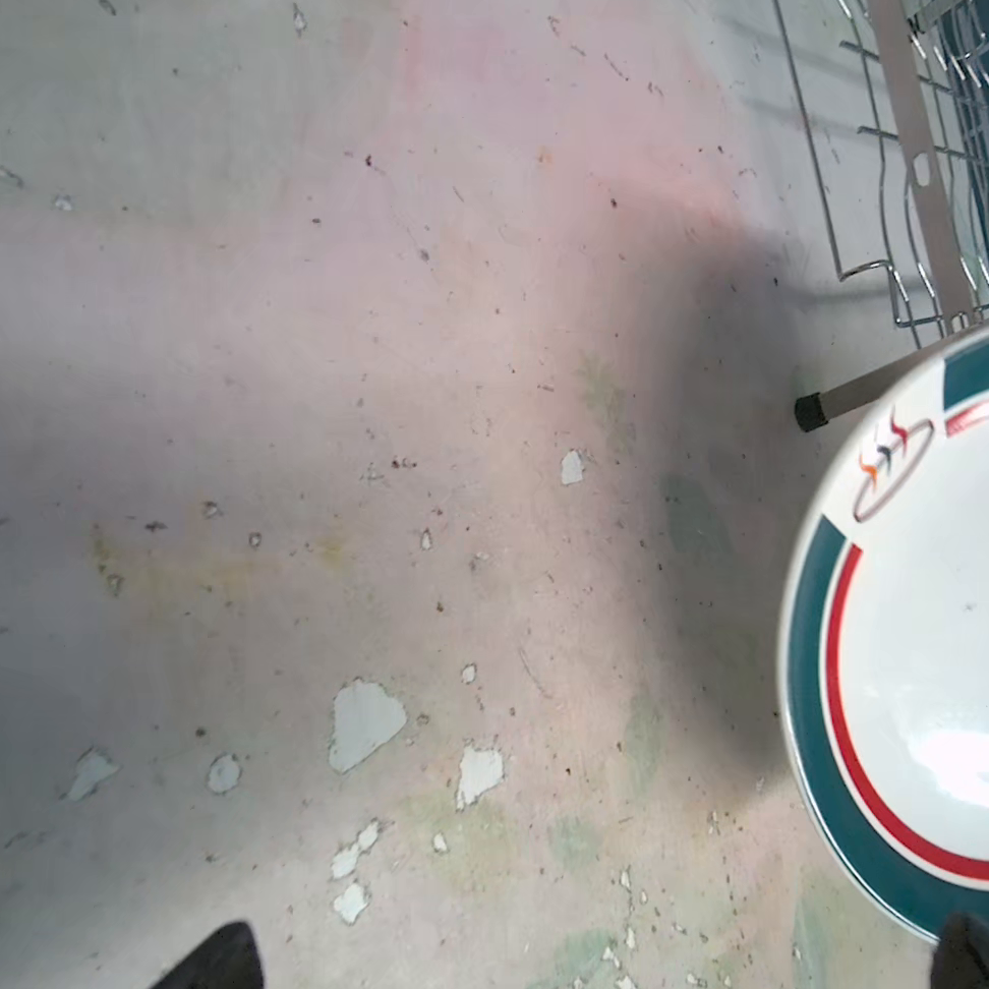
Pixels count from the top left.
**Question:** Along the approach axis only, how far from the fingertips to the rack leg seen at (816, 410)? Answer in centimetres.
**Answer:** 25 centimetres

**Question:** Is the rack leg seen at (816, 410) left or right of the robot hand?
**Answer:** Right

